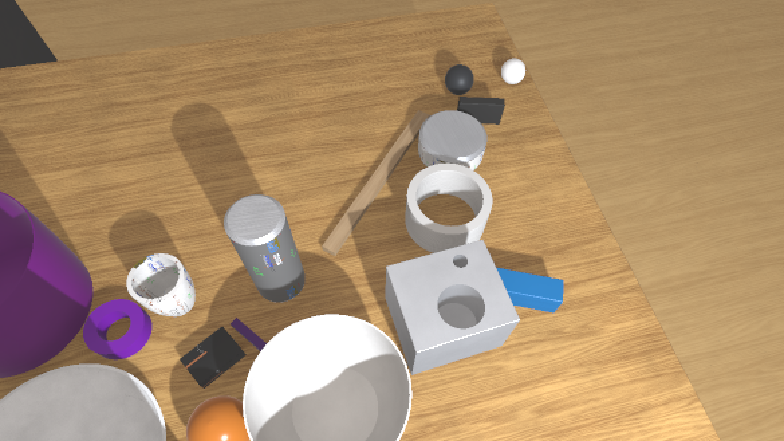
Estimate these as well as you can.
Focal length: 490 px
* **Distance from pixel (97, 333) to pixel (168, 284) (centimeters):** 8.0
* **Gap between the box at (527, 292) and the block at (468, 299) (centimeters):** 0.6
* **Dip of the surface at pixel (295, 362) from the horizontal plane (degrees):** 59
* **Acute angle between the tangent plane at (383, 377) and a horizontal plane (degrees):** 56
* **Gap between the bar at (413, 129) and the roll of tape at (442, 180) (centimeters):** 4.1
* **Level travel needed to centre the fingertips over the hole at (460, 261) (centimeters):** 22.1
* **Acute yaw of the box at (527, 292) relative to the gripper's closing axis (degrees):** 10
